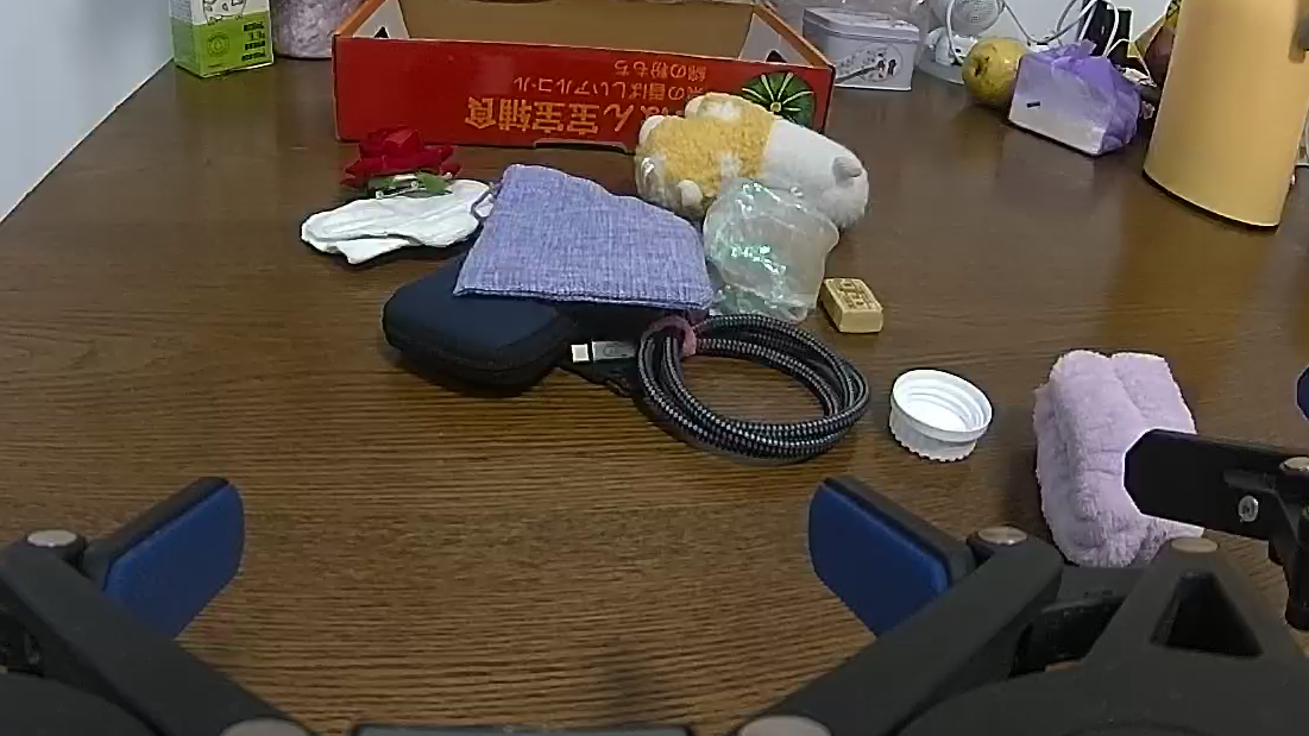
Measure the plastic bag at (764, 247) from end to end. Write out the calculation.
Real span ≈ 5.5 cm
Endpoints: (742, 312), (785, 191)
Apparent span = √((785 - 742)² + (312 - 191)²) = 128 px
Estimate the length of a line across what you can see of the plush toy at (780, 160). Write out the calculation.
Real span ≈ 12.5 cm
Endpoints: (637, 150), (863, 167)
Apparent span = √((863 - 637)² + (167 - 150)²) = 227 px
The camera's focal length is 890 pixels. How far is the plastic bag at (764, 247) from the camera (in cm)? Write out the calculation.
Distance = focal length · real span / apparent span = 890 · 5.5 / 128 = 38.2 cm
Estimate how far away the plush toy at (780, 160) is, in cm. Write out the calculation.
Distance = focal length · real span / apparent span = 890 · 12.5 / 227 = 49.0 cm
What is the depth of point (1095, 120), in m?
0.657
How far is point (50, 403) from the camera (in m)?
0.312
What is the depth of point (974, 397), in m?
0.315
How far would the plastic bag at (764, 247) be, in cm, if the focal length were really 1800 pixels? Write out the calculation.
Distance = focal length · real span / apparent span = 1800 · 5.5 / 128 = 77.3 cm
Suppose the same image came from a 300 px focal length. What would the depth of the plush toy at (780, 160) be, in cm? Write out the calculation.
Distance = focal length · real span / apparent span = 300 · 12.5 / 227 = 16.5 cm
